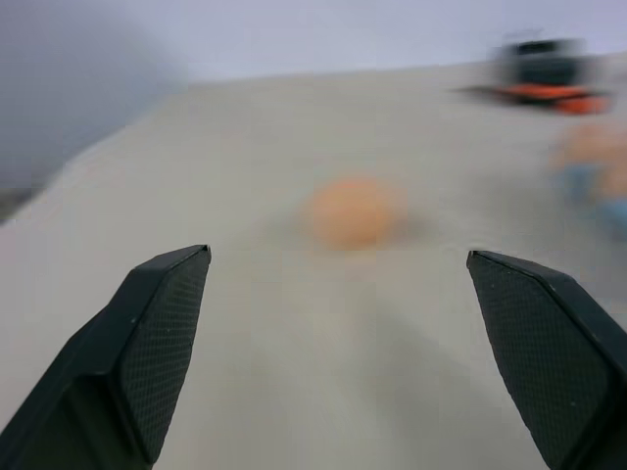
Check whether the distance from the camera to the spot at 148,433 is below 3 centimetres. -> no
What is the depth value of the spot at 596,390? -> 5.9 centimetres
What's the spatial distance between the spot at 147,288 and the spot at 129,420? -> 2.2 centimetres
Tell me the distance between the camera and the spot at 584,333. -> 6.1 centimetres
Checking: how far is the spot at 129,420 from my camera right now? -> 6.0 centimetres
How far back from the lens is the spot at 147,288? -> 6.9 centimetres
